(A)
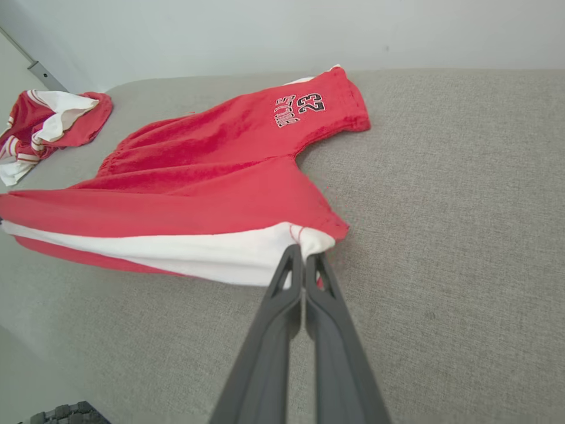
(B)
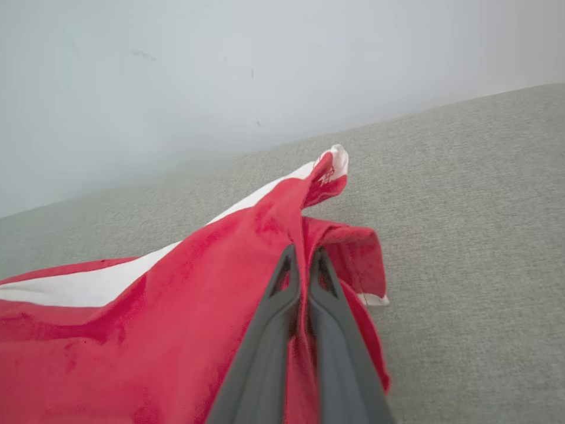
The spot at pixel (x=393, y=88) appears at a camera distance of 0.489 m.
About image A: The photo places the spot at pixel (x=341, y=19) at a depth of 0.560 m.
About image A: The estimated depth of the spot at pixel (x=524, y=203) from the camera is 0.208 m.
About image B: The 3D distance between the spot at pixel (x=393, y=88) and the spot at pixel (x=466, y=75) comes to 0.120 m.
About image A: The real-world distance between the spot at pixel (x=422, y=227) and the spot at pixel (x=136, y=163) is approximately 0.313 m.
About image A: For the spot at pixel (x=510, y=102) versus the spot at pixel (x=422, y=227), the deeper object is the spot at pixel (x=510, y=102).
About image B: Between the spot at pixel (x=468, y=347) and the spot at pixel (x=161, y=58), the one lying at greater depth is the spot at pixel (x=161, y=58).
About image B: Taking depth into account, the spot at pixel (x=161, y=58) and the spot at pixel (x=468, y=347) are 0.557 m apart.
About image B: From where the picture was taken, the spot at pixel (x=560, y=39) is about 0.394 m away.
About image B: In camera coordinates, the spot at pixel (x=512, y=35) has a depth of 0.400 m.
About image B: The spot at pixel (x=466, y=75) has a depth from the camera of 0.457 m.
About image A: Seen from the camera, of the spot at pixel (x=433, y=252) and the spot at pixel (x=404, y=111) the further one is the spot at pixel (x=404, y=111).
